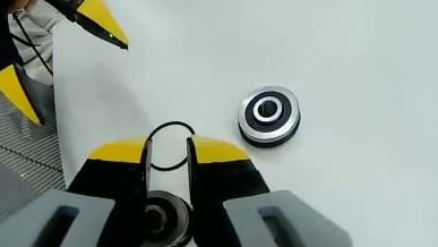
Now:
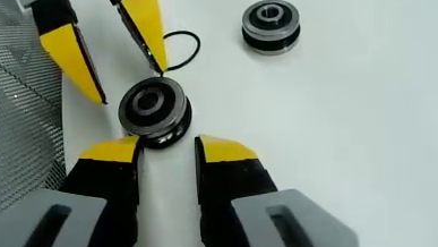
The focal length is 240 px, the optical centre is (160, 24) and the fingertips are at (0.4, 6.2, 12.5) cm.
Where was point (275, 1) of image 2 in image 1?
[271, 90]
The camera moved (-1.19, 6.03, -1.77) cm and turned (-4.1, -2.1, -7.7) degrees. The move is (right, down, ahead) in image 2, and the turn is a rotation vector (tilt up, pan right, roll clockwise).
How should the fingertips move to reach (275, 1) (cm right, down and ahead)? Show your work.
Match in image 1: (271, 90)
Lens distortion: too large to triangulate
Depth by eye ≈ 16.4 cm
Right of the camera ≈ 8.6 cm
Down from the camera ≈ -1.7 cm
From the fingertips = (right, down, depth) − fingertips = (8.6, -1.7, 16.4) − (0.4, 6.2, 12.5) = (8.2, -7.9, 3.9) cm
Between the fingers? no
